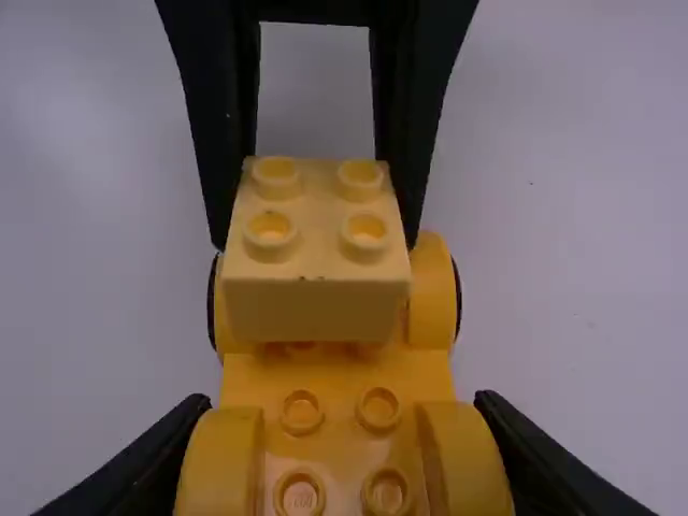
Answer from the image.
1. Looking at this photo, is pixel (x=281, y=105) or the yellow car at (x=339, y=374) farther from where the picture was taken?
Pixel (x=281, y=105)
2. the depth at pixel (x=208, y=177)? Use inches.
3 inches
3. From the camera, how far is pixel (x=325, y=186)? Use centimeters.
9 centimeters
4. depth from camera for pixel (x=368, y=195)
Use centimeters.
8 centimeters
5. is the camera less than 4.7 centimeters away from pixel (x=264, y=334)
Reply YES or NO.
NO
